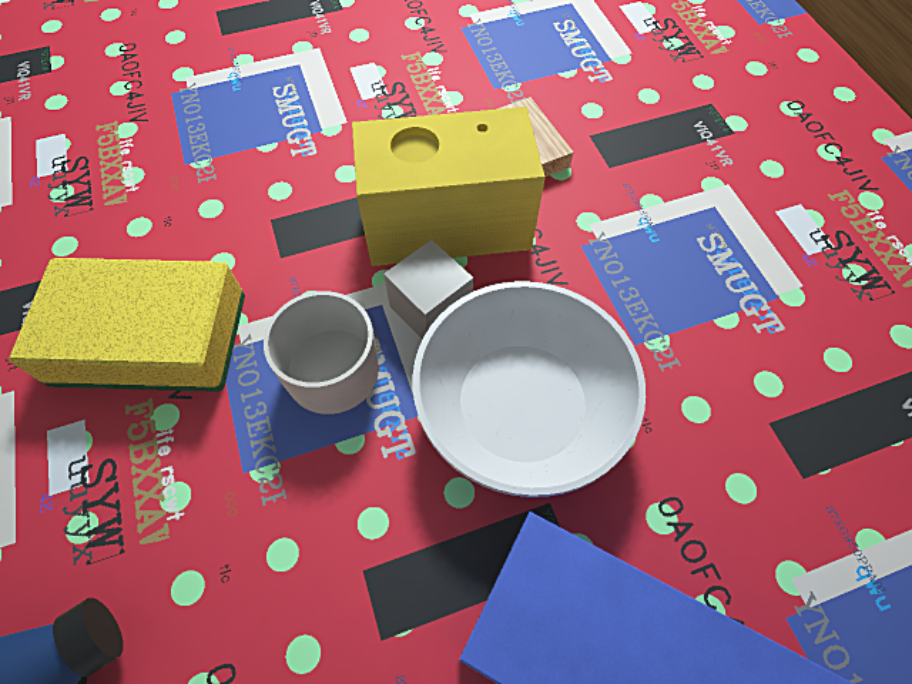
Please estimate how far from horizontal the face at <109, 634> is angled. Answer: 90 degrees.
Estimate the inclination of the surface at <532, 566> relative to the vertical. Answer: 90 degrees.
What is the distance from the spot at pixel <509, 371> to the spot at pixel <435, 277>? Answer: 7 cm.
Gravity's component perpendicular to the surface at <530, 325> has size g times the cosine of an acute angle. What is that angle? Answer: 41 degrees.
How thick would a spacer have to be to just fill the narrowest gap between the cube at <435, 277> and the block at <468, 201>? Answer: 1 cm.
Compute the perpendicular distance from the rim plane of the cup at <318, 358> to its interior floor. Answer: 4 cm.
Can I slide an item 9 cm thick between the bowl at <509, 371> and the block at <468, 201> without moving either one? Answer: Nope.
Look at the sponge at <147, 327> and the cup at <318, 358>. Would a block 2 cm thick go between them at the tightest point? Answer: Yep.
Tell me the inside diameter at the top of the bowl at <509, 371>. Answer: 11 cm.
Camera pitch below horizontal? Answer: 62 degrees.
